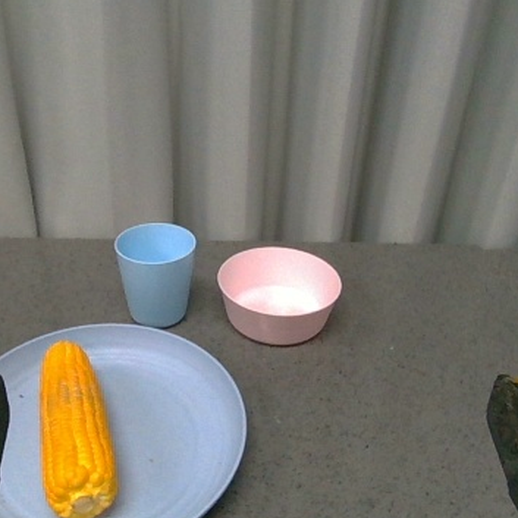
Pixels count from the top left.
### To get rid of the corn with a single half-width crop, which side should I cut away, right or left?
left

### Splitting the photo into two halves along a vertical line through the gripper, is the corn found in the right or left part?
left

